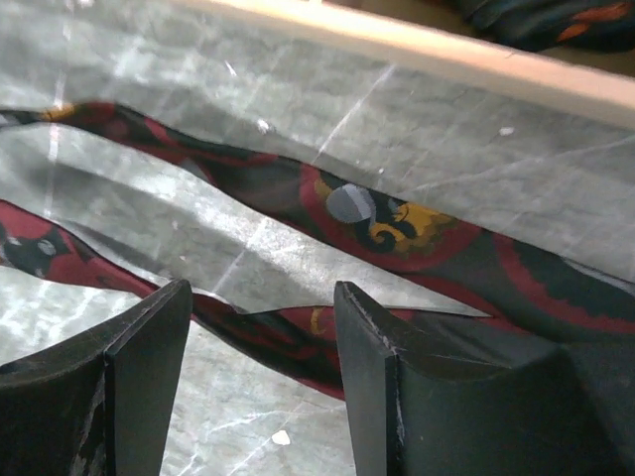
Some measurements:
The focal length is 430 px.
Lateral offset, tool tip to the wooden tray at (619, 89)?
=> I'd say 9 centimeters right.
